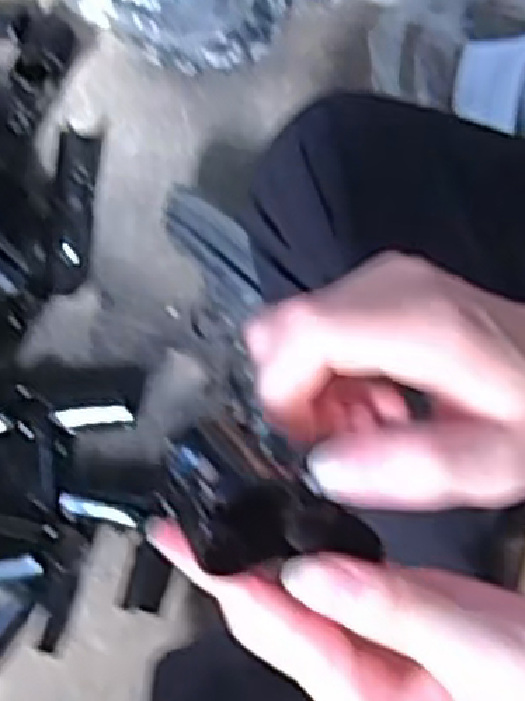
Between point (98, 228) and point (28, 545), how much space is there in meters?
0.234

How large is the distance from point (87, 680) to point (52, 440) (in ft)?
0.516

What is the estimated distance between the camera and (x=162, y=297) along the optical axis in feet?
2.484

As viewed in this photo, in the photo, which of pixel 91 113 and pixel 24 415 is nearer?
pixel 24 415

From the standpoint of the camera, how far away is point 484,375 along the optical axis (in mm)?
316

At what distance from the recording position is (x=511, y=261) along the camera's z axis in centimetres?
53.1

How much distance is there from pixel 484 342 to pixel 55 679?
462mm

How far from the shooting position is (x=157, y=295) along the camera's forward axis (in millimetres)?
757

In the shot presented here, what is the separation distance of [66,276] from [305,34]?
0.264 meters

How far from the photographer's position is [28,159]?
2.538 ft

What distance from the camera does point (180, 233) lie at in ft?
2.263

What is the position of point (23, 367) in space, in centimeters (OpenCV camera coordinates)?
(-16.6, 1.2, 73.3)

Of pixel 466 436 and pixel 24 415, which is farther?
pixel 24 415

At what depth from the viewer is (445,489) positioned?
0.306 metres

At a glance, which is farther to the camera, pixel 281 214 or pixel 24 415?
pixel 24 415

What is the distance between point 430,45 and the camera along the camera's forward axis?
0.773 meters

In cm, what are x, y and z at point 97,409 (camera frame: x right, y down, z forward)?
(-11.0, 3.9, 70.3)

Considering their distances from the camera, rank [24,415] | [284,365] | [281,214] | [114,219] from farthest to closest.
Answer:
1. [114,219]
2. [24,415]
3. [281,214]
4. [284,365]

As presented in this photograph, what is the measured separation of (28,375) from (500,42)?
1.330 ft

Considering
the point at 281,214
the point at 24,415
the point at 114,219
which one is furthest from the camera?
the point at 114,219

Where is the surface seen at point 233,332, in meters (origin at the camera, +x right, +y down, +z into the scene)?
(-0.019, -0.012, 0.694)

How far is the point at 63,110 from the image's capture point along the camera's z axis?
0.788m

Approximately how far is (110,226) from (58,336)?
9.1cm
